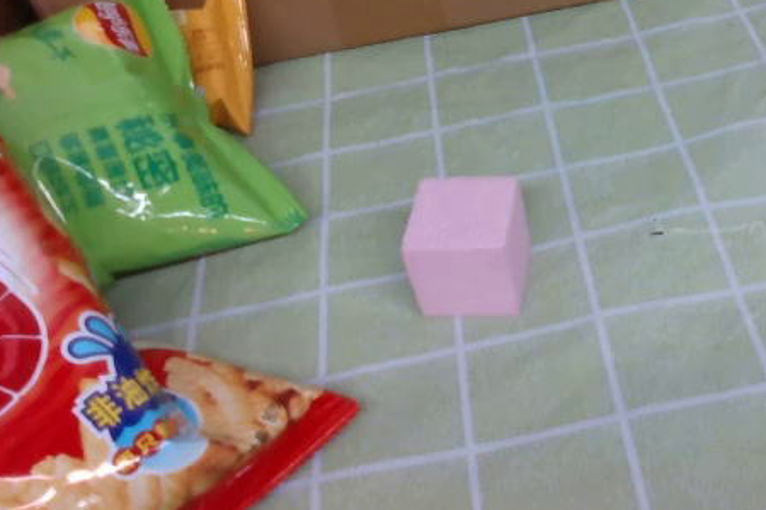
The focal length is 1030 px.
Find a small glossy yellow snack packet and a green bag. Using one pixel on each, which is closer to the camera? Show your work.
Small glossy yellow snack packet: at (217, 29), depth ≈ 46.1 cm
Green bag: at (96, 106), depth ≈ 38.8 cm
Compare the depths: 38.8 < 46.1
Answer: green bag
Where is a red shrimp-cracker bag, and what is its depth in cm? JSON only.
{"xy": [121, 446], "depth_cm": 28.7}
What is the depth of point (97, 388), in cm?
29.2
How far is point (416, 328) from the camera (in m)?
0.371
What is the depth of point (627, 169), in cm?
42.2
